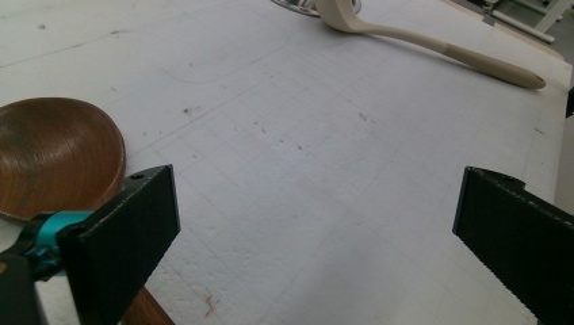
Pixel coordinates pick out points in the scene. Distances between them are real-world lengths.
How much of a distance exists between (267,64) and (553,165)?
0.923ft

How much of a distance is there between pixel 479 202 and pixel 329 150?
14.1cm

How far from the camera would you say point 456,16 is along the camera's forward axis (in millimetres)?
461

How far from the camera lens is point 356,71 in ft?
0.992

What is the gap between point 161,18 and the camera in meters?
0.293

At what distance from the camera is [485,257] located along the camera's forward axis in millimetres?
86

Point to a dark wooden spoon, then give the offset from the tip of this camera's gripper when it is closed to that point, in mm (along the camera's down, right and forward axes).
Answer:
(52, 156), offset (-11, -145, 54)

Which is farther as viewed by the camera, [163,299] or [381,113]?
[381,113]

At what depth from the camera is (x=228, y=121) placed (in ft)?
0.733

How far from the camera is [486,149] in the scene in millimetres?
265

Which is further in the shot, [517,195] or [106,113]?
[106,113]

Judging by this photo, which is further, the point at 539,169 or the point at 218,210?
the point at 539,169

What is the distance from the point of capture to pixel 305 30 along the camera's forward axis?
335mm

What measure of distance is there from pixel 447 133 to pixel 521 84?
16.7 centimetres

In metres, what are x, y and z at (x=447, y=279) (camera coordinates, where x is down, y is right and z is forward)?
(0.071, 0.098, 0.178)

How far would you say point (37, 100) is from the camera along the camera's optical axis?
0.181 metres

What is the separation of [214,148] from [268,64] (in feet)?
0.383

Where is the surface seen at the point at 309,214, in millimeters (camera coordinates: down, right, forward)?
(33, 14, 187)
